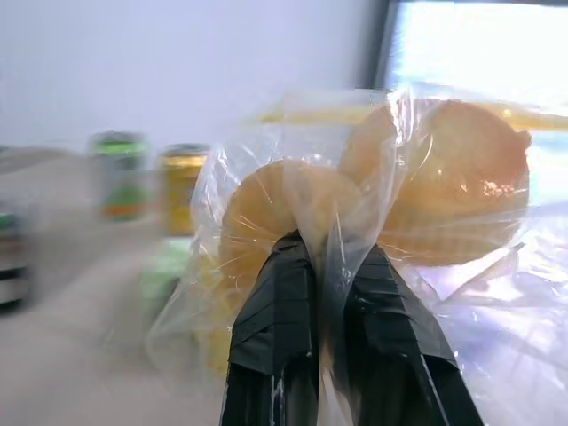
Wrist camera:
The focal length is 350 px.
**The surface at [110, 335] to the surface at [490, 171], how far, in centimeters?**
Approximately 30.0 centimeters

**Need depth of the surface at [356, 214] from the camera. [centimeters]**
Approximately 7.9 centimeters

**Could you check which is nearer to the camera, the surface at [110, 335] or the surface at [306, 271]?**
The surface at [306, 271]

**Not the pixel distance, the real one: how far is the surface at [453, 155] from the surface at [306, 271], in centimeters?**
Approximately 5.8 centimeters

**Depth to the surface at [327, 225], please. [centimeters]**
Approximately 7.7 centimeters

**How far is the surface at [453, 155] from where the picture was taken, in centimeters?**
Approximately 9.6 centimeters

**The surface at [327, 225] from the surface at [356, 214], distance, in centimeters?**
Approximately 0.7 centimeters

